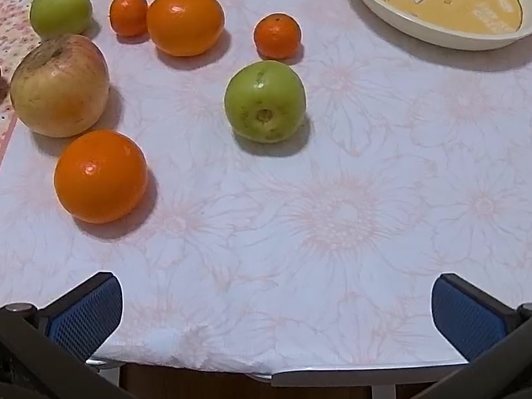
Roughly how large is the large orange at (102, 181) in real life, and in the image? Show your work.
Physical size ~ 5.7 cm
Opposite edges: (84, 133), (117, 221)
Apparent size = sqrt((117 - 84)**2 + (221 - 133)**2) = 94 px
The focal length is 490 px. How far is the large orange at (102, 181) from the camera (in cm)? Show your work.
Distance from the camera = focal length * physical size / apparent size = 490 * 5.7 / 94 = 29.7 cm
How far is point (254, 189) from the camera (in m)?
0.312
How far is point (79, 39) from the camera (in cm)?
30.8
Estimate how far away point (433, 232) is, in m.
0.296
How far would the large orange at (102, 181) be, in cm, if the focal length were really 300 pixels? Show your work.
Distance from the camera = focal length * physical size / apparent size = 300 * 5.7 / 94 = 18.2 cm
